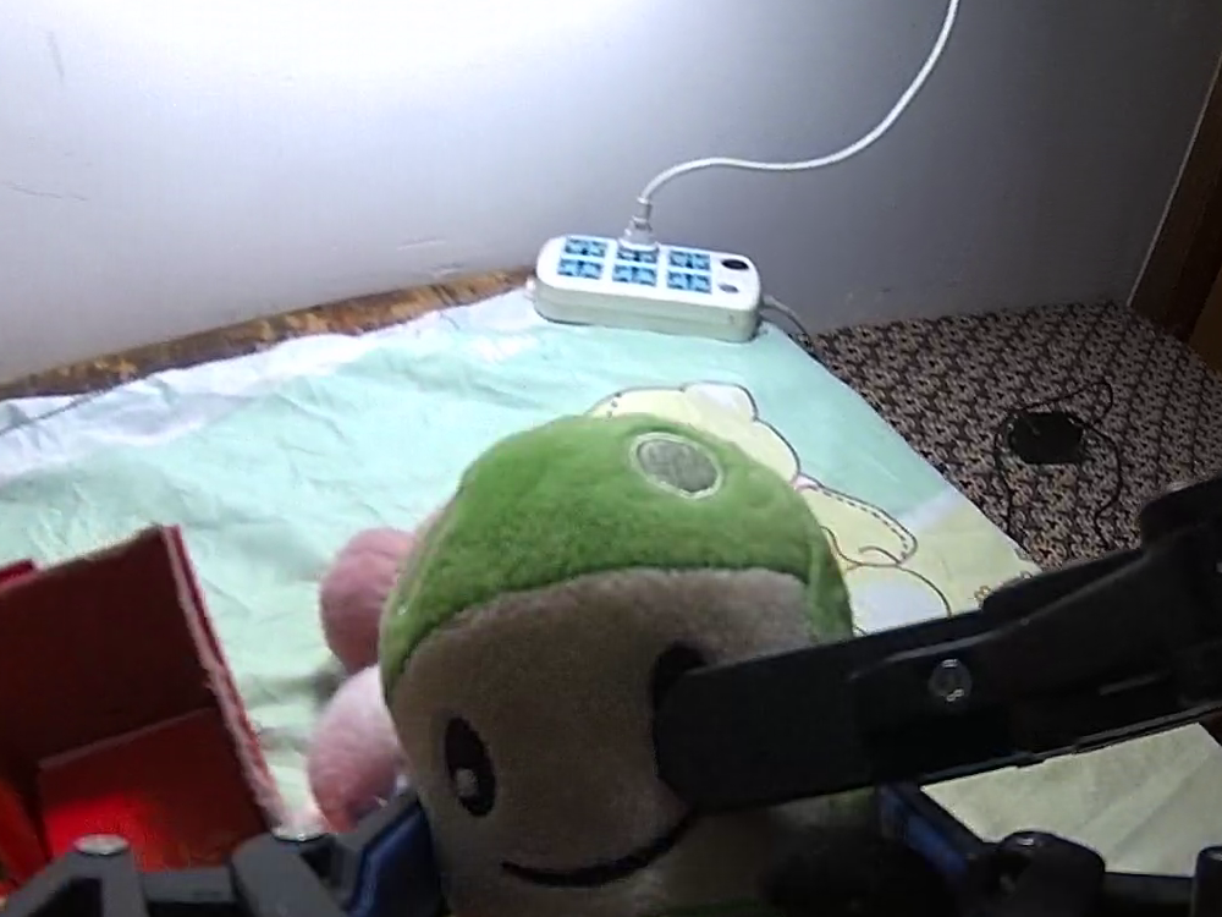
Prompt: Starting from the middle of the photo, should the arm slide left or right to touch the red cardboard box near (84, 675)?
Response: left

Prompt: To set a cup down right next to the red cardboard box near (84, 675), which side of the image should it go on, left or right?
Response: left

